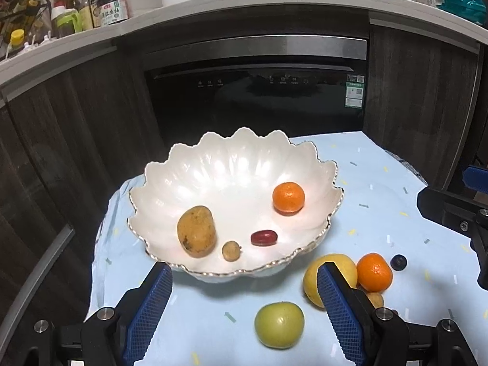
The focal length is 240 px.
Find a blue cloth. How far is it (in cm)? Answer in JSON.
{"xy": [386, 186], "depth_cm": 36.3}
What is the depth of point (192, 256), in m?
0.291
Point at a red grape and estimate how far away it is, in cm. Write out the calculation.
Location: (264, 237)
Edge pixels: (250, 238), (277, 238)
Size in pixels = 277 − 250 = 27 px
Real size ≈ 3.2 cm
Distance = focal length × real size / size in pixels = 240 × 3.2 / 27 = 28.4 cm
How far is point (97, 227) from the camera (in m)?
0.549
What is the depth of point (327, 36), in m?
0.419
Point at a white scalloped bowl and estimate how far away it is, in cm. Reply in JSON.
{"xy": [240, 153], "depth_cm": 41.0}
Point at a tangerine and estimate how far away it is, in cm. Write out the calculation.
Location: (288, 198)
Edge pixels: (288, 181), (288, 215)
Size in pixels = 215 − 181 = 34 px
Real size ≈ 4.6 cm
Distance = focal length × real size / size in pixels = 240 × 4.6 / 34 = 32.5 cm
